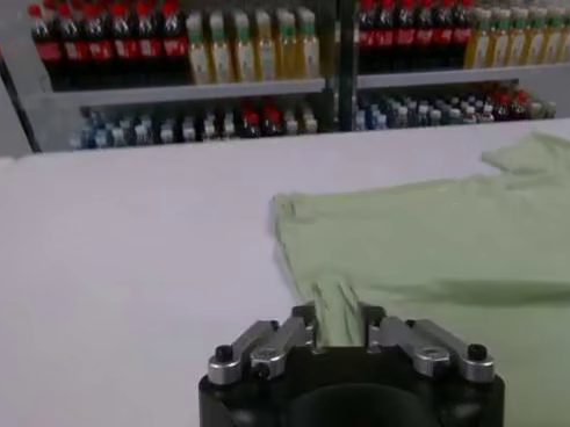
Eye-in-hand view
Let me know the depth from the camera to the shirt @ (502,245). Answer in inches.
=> I'd say 15.0 in.
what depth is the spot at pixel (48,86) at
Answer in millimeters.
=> 1241 mm, roughly.
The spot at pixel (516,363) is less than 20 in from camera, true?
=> yep
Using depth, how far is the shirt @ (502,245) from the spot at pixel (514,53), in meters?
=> Somewhere around 1.288 m.
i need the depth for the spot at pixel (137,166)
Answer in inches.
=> The spot at pixel (137,166) sits about 22.7 in away.
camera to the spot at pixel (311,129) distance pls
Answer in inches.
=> Roughly 54.5 in from the viewpoint.
